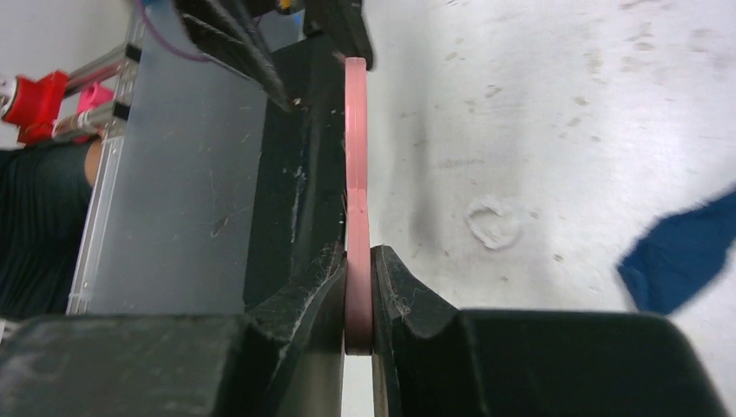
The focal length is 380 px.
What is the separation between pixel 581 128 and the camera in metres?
0.289

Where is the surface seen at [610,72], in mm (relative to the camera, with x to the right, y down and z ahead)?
(189, -104, 287)

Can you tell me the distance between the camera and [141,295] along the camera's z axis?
551 mm

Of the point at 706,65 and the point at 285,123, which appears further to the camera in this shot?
the point at 285,123

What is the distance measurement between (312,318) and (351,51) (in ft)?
0.573

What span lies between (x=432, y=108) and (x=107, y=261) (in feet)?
1.950

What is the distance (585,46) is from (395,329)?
32.7 centimetres

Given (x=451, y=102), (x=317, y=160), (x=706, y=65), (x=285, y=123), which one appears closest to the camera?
(x=706, y=65)

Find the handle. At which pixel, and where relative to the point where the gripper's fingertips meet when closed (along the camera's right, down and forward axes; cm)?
(356,130), offset (-0.1, -5.2, 1.8)

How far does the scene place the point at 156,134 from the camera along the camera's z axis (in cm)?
63.2

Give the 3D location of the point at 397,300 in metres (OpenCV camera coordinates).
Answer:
(0.007, 0.022, 0.088)

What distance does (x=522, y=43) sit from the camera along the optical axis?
329 mm

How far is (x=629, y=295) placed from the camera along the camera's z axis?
0.250 m

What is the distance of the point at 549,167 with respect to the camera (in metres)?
0.296

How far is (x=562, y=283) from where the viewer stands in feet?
0.899

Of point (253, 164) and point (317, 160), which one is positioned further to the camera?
point (253, 164)

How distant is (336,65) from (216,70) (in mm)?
239

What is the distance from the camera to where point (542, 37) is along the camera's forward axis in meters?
0.321
